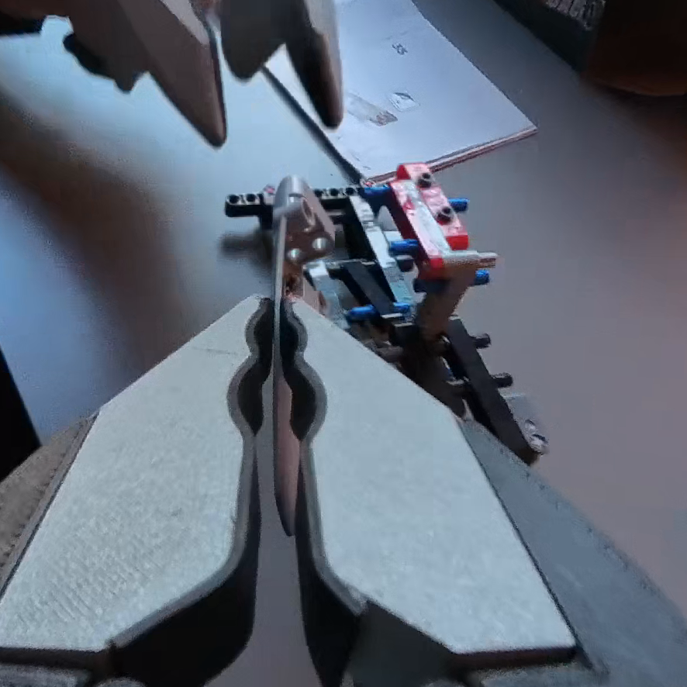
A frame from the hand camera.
I'd like to know the distance between the surface at <171, 360> and the surface at <238, 501>. Reply in plain English.

Roughly 3.6 cm.

Give me the range from the camera to the surface at <112, 378>. Reply in plain English.

The camera is 23.6 cm from the surface at <112, 378>.

What distance is the surface at <171, 360> from the camera at? Reply in plain English.

10.7 cm or so.

Can you tell me which is farther away, the surface at <605, 229> or the surface at <275, 307>? Reply in plain English.

Probably the surface at <605, 229>.

Estimate the camera's range to the surface at <453, 165>. Reply in plain English.

Around 35.2 cm.

How much distance separates the camera from the surface at <374, 177>? Reply in plain English.

About 32.6 cm.

